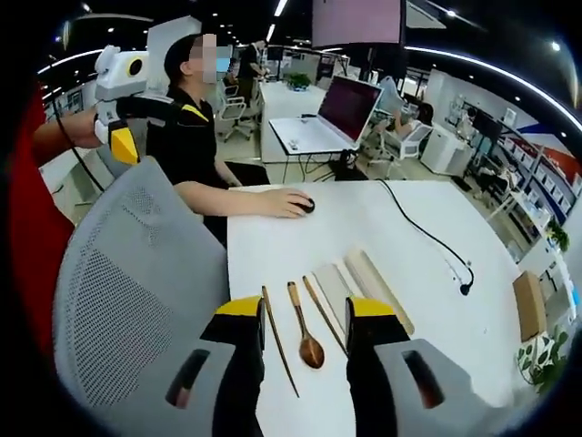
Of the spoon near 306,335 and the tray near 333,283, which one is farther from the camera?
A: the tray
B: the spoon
A
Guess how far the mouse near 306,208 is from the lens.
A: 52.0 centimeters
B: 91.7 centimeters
A
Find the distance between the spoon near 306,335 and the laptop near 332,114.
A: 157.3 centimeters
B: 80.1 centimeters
B
